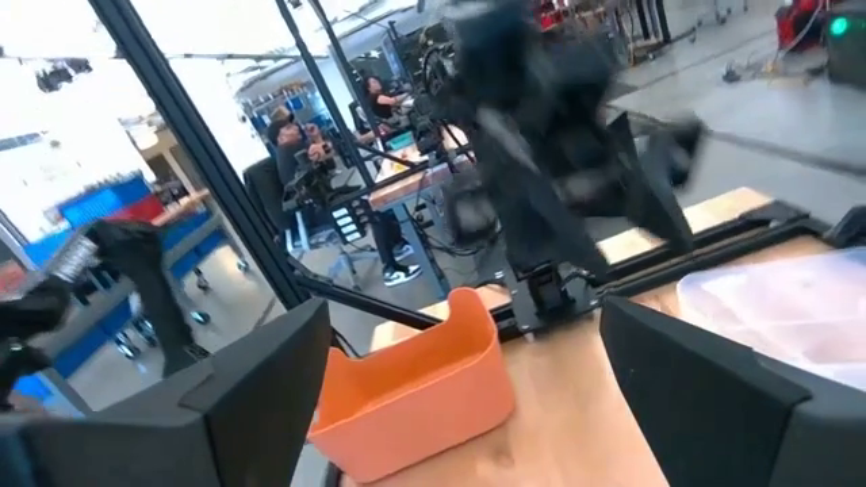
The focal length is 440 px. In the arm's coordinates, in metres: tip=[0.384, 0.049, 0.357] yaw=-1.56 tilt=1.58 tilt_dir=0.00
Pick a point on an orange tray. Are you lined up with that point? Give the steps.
Orange tray: pixel (413, 398)
Spot straight below the gripper: below the image
Offset right in the image ≈ -0.140 m
Offset up in the image ≈ 0.302 m
Image right, in the arm's axes = (cos(yaw), sin(yaw)) = (cos(-1.56), sin(-1.56)) = (0.011, -1.000)
Image up, in the arm's axes = (-sin(yaw), cos(yaw)) = (1.000, 0.011)
Move = offset right · image right + offset up · image up = -0.140 · (0.011, -1.000) + 0.302 · (1.000, 0.011) = (0.300, 0.143) m
New position = tip + move = (0.384, 0.049) + (0.300, 0.143) = (0.684, 0.192) m
Distance to move = √(0.300² + 0.143²) = 0.332 m
Lined up (within 0.02 m)? 0.332 ≥ 0.02, so no
